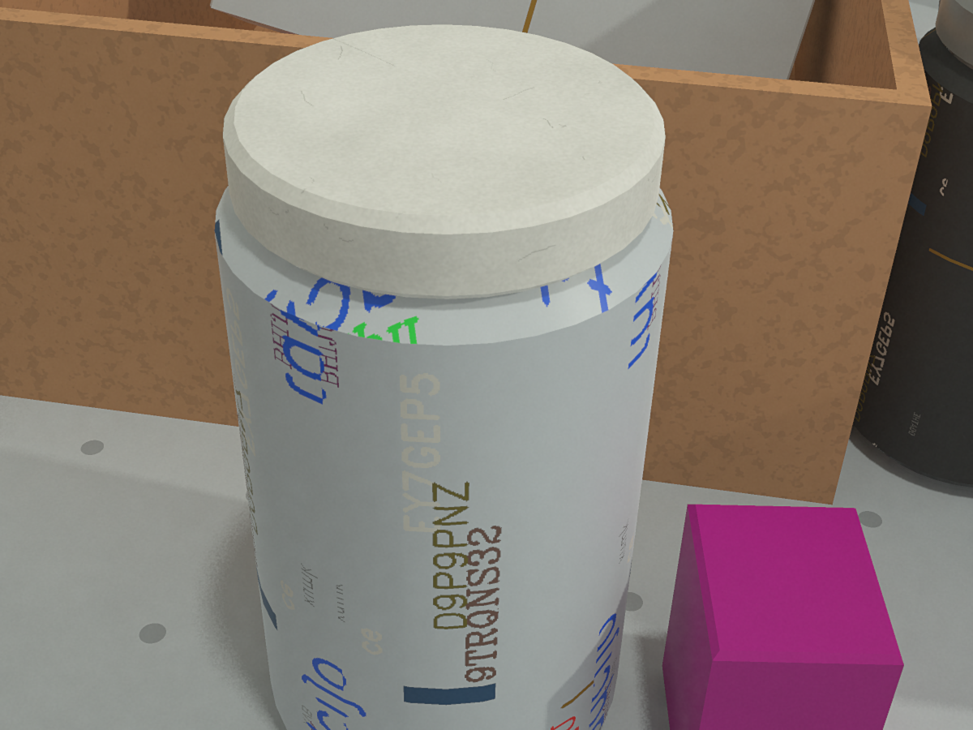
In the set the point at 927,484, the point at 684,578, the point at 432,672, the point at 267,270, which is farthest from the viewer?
the point at 927,484

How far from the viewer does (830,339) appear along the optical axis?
0.33 metres

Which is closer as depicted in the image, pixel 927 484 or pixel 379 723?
pixel 379 723

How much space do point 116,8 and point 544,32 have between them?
0.493ft

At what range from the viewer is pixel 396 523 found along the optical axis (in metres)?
0.22

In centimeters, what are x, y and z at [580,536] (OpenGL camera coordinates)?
(1.7, -3.1, -23.8)

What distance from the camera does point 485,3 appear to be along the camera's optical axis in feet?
1.43

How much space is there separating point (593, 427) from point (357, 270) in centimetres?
5.2

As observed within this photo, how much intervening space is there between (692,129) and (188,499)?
0.17 m

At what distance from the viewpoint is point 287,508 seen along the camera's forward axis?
0.24 metres

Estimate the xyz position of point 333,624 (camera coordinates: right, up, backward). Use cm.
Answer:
(-2.9, -4.9, -24.7)

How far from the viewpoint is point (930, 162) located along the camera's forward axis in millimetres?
320

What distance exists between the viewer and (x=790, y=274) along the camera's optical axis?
0.32 m

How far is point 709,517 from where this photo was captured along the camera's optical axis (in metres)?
0.27

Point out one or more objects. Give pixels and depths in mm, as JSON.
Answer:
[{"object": "jar", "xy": [443, 371], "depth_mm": 203}]

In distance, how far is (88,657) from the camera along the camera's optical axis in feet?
1.02

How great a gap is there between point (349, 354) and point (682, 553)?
111 millimetres

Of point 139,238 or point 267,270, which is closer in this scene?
point 267,270
